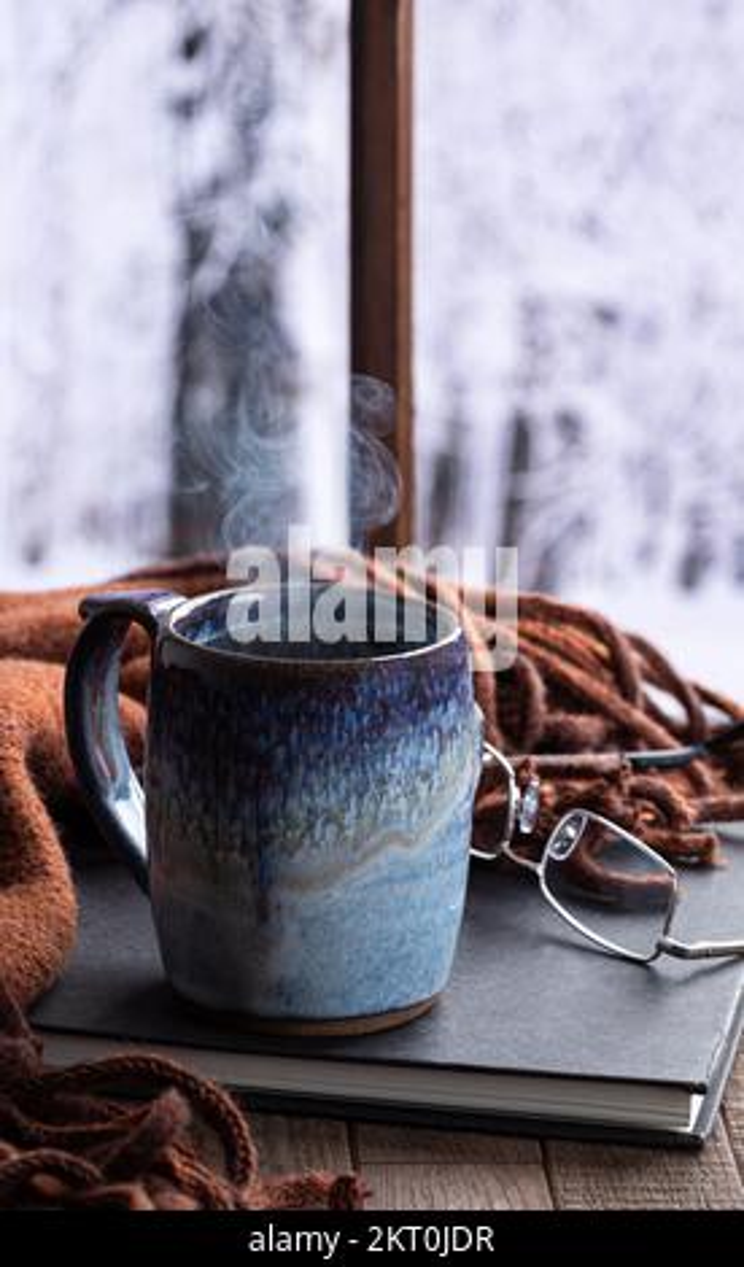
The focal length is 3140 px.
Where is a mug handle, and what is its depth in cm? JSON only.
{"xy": [103, 718], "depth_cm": 84.5}
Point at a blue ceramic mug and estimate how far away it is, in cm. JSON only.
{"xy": [287, 799], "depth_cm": 78.9}
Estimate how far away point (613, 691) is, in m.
1.04
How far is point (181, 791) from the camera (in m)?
0.80
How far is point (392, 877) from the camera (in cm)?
80.0
